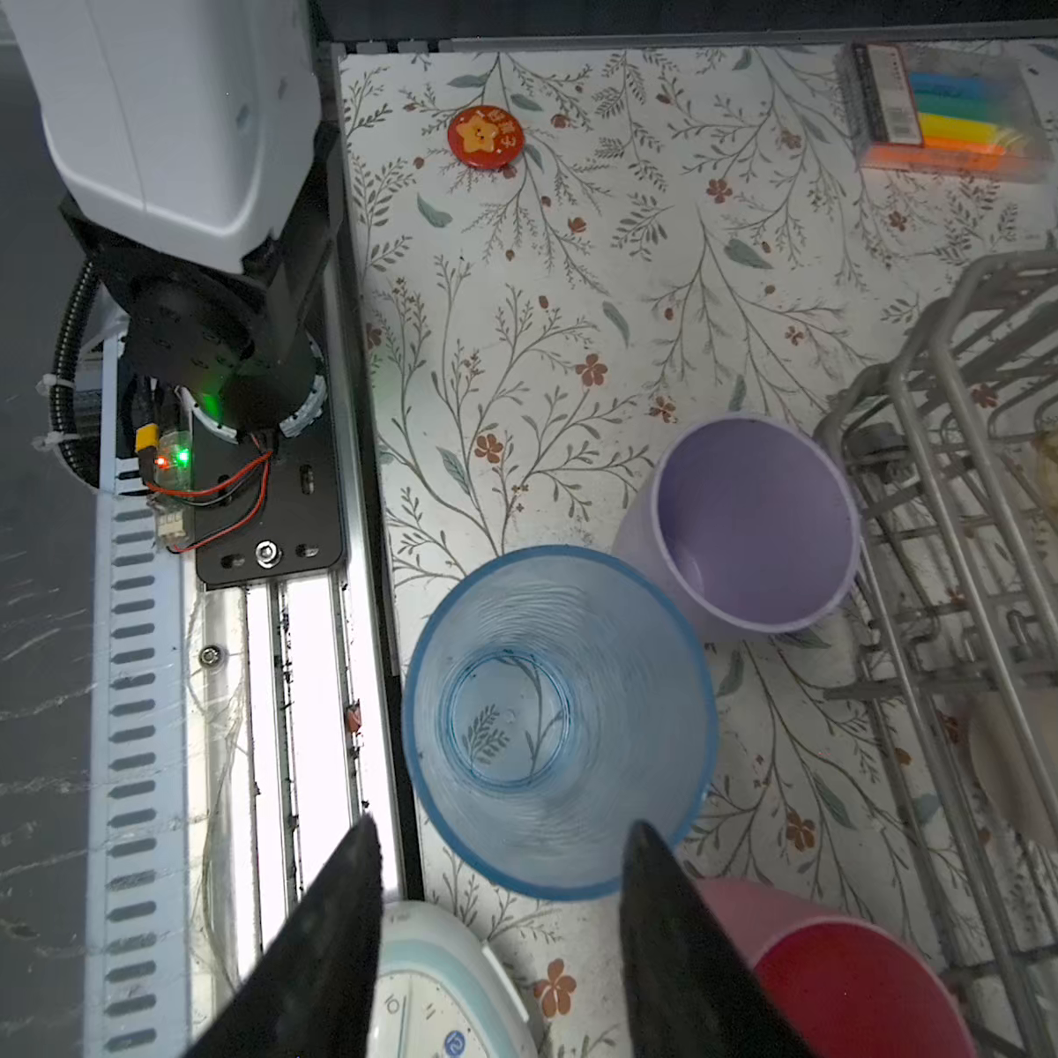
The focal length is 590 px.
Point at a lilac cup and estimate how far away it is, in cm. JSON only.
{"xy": [751, 523], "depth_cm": 25.9}
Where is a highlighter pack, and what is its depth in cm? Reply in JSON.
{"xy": [942, 111], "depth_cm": 41.9}
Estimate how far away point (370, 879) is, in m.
0.080
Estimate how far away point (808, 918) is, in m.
0.182
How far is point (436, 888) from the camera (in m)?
0.262
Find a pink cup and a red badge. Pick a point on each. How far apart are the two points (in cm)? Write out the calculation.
Pink cup: pixel (841, 979), depth ≈ 20.1 cm
Red badge: pixel (484, 137), depth ≈ 38.4 cm
Gap across the image ≈ 39.7 cm
Depth gap = 38.4 − 20.1 = 18.3 cm
Total distance = √(gap across the image² + depth gap²) = √(39.7² + 18.3²) = 43.7 cm
